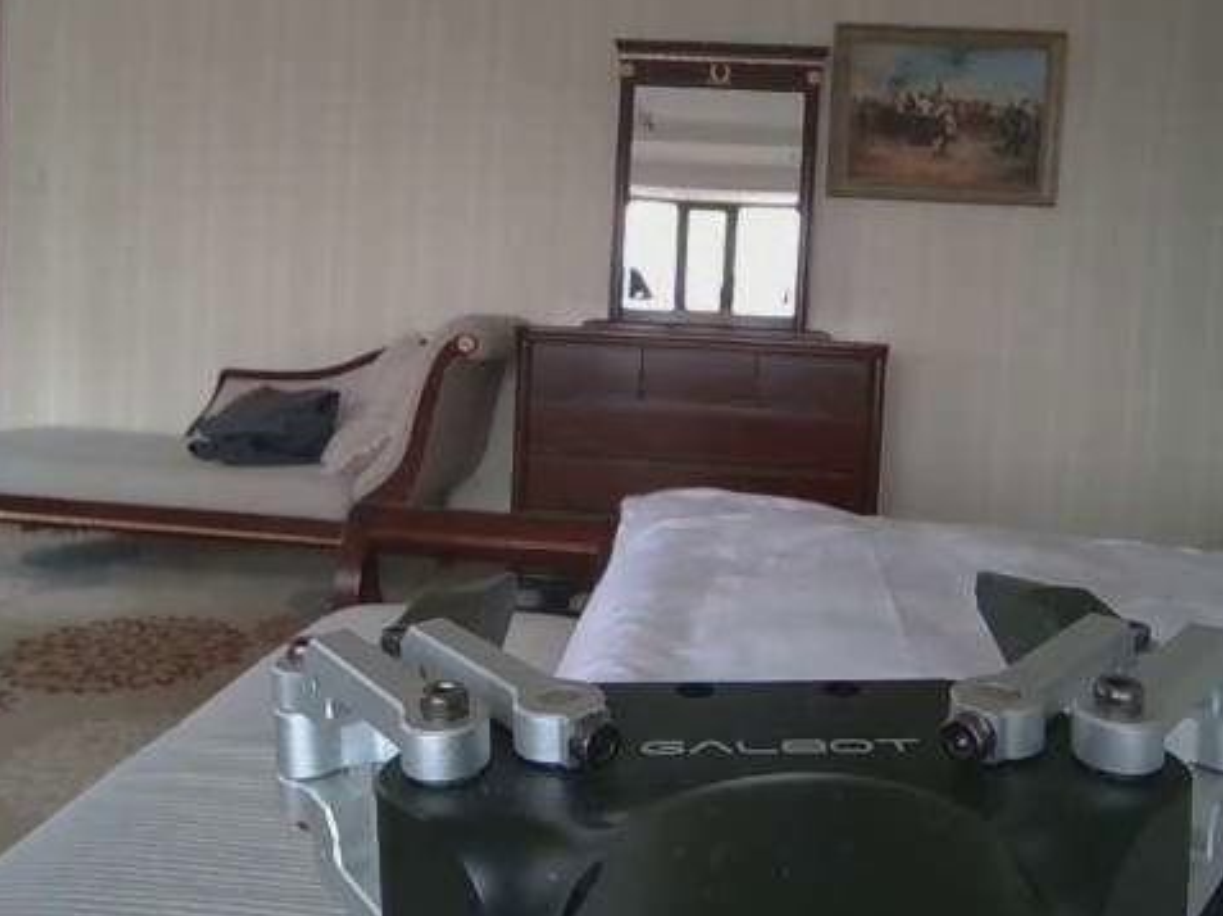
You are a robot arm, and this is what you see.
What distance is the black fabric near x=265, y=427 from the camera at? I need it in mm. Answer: Roughly 3173 millimetres from the viewpoint.
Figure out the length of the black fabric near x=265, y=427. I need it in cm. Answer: That's around 44.3 centimetres.
